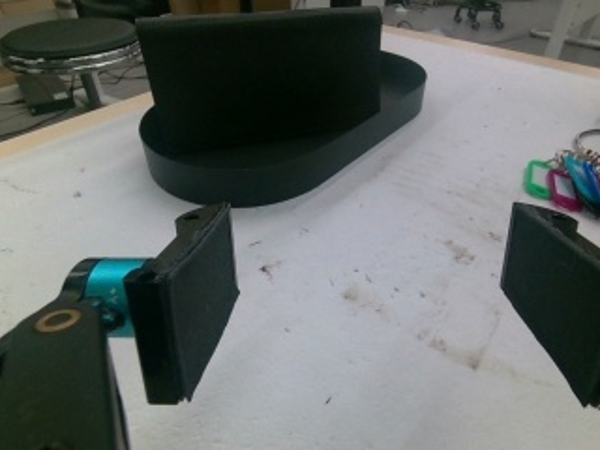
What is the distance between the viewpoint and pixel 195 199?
282 mm

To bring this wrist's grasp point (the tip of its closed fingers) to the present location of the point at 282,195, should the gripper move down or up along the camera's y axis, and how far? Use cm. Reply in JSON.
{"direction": "up", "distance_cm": 2.7}

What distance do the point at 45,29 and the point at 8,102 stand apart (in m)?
1.128

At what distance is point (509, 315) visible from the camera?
0.667 feet

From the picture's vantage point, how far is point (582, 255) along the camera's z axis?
7.4 cm

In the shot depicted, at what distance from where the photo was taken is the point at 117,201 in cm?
28.9

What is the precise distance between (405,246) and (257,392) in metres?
0.123

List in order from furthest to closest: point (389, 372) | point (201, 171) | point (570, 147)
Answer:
point (570, 147) > point (201, 171) > point (389, 372)

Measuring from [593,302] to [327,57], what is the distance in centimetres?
30.3

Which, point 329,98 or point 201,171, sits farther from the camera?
point 329,98

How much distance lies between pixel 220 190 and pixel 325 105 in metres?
0.135

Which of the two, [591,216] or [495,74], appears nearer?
[591,216]

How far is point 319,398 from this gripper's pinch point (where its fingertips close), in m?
0.092

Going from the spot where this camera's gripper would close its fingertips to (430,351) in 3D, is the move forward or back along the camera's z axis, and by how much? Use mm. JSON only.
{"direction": "forward", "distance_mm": 77}

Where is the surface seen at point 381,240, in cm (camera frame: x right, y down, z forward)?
(5.1, 1.0, 25.0)

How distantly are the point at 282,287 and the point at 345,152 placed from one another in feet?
0.430

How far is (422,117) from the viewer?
0.386 meters

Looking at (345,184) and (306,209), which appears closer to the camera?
(306,209)

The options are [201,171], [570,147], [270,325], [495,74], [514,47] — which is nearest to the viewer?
[270,325]

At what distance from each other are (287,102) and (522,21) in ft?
11.578

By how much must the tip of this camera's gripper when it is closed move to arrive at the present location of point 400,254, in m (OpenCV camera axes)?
(0.041, 0.010, 0.129)

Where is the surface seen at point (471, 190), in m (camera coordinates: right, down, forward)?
(0.127, -0.026, 0.291)

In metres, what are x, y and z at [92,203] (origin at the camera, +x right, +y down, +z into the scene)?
(-0.140, -0.015, 0.288)

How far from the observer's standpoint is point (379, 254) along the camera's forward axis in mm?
241

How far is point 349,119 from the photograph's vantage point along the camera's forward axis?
1.191 ft

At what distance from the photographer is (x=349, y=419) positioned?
6.56 inches

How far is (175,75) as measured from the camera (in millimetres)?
305
